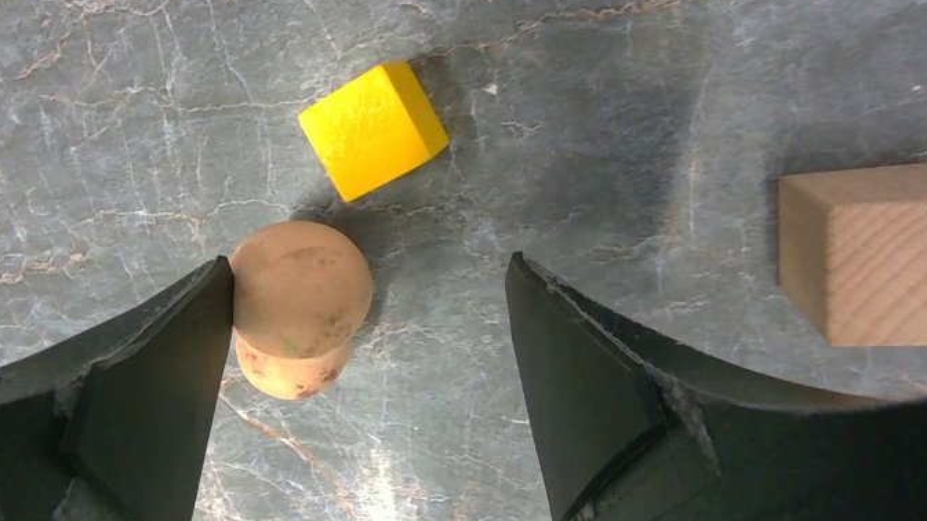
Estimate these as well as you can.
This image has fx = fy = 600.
To push the wooden block near column 871, row 251 away from the peach sponge near column 301, row 302, should I put my hand on the right or left side of the wooden block near column 871, row 251, as seen from the camera?

left

After img = np.fliplr(img), which side of the yellow block near column 375, row 130 is the wooden block near column 871, row 251 on, right or left?

left

